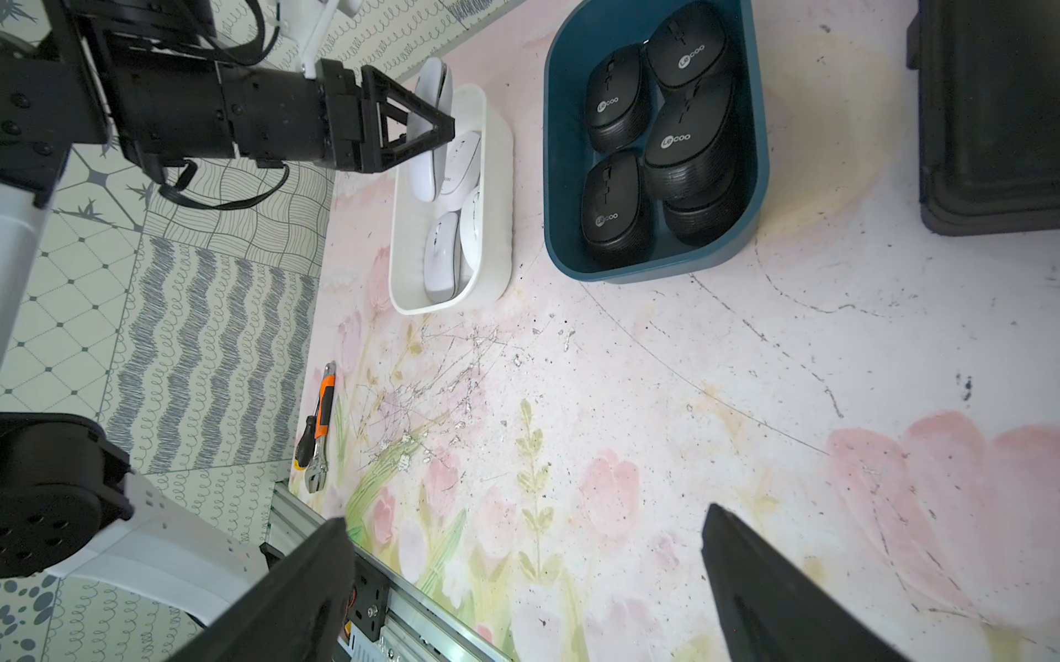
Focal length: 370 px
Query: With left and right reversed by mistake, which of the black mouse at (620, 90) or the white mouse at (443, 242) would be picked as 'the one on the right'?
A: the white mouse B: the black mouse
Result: A
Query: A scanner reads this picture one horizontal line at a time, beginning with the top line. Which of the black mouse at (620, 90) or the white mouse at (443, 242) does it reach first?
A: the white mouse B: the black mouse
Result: B
